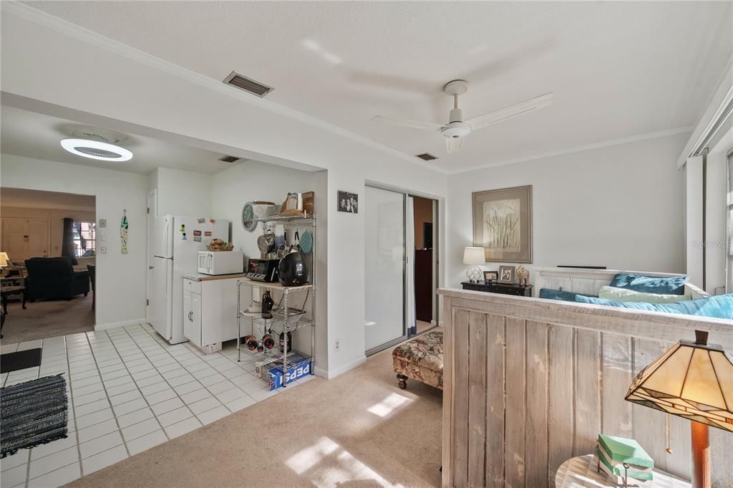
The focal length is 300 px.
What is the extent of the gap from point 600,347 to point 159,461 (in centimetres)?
248

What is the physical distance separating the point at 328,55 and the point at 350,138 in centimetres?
137

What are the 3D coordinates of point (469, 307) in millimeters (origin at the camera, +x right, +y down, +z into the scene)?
(492, 305, 1422)

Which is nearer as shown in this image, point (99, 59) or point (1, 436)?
point (99, 59)

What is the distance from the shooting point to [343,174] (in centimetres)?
318

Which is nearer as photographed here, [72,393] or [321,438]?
[321,438]

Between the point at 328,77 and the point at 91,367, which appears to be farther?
the point at 91,367

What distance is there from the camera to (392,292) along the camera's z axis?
13.4ft

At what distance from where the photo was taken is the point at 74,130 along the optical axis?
3.13 meters

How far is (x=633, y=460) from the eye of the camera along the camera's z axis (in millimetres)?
959

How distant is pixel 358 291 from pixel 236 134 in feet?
6.37

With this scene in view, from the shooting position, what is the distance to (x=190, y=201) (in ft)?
15.7

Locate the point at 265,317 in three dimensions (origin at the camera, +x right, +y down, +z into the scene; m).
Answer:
(-1.11, 0.81, 3.25)

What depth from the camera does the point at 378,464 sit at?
72.6 inches

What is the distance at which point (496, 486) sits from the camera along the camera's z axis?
1334mm

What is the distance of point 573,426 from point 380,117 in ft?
6.66

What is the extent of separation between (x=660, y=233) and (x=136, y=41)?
492cm

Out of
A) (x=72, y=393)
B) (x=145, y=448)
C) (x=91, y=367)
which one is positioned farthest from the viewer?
(x=91, y=367)

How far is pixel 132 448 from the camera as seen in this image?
1.98 m

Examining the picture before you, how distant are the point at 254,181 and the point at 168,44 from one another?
7.68 ft

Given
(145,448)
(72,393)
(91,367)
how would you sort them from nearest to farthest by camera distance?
(145,448), (72,393), (91,367)

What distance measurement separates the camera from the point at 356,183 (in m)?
3.32

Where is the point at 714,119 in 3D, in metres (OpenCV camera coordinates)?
(2.52, -0.90, 2.14)
